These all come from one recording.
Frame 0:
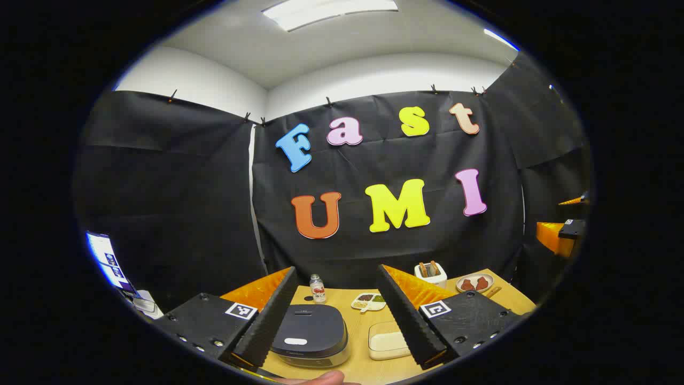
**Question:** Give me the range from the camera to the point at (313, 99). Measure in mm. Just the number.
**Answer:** 1421

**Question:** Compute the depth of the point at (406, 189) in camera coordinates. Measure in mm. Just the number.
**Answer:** 872

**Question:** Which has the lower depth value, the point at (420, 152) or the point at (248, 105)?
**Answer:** point at (420, 152)

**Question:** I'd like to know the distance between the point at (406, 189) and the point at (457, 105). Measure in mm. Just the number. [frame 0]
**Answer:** 762

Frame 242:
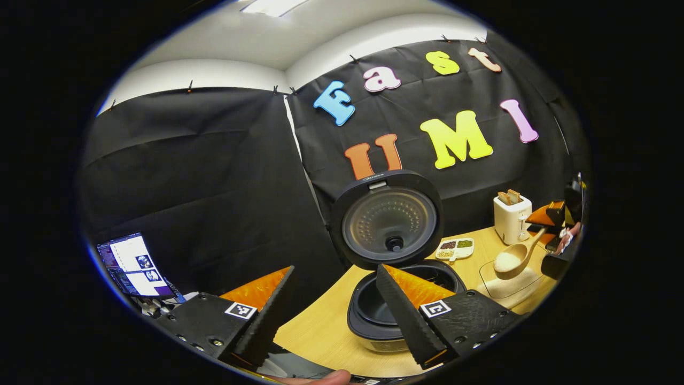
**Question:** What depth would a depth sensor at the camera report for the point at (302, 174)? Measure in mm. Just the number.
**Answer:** 1082

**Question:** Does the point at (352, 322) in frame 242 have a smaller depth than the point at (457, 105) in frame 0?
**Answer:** yes

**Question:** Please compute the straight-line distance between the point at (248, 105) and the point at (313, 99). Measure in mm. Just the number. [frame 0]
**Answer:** 752

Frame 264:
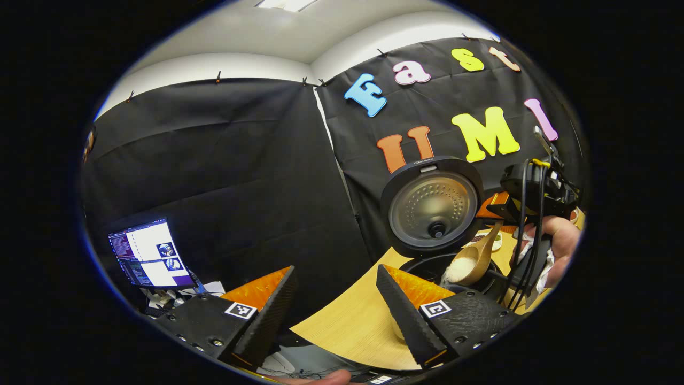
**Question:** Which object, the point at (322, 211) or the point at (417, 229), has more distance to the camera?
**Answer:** point at (322, 211)

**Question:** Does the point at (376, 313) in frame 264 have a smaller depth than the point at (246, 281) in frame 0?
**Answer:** yes

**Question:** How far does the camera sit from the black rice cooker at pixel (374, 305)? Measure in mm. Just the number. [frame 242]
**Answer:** 286

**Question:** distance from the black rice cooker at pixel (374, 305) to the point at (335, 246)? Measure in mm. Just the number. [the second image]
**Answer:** 887

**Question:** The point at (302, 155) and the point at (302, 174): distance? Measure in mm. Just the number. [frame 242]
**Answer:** 154

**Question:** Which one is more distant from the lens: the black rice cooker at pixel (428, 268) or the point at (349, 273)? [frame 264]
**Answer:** point at (349, 273)

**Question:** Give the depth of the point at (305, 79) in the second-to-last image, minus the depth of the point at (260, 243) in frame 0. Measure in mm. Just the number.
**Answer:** 340

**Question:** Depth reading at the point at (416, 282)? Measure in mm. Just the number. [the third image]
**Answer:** 102

